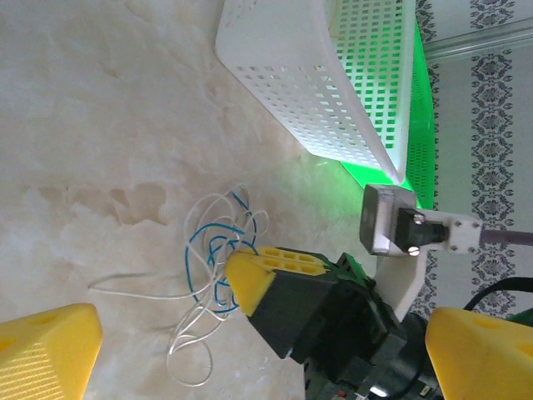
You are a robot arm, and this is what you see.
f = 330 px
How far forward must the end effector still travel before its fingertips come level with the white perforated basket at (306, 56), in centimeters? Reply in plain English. To be level with the white perforated basket at (306, 56), the gripper must still advance 14.1 centimeters.
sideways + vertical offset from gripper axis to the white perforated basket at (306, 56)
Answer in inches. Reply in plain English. Aligning the claw with the white perforated basket at (306, 56) in the tool frame takes 1.0 inches to the right and 2.6 inches up.
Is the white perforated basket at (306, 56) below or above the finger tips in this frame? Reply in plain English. The white perforated basket at (306, 56) appears above the finger tips in the frame.
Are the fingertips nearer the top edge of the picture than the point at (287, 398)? Yes.
